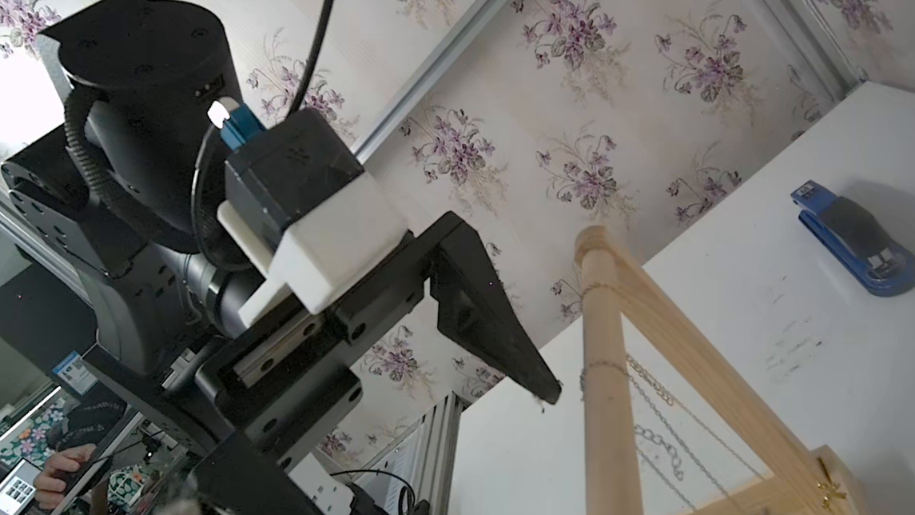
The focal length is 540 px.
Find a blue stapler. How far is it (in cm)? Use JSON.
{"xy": [883, 265], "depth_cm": 42.9}
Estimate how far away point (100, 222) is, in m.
0.265
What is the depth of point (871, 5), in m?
0.557
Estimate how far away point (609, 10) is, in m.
0.719
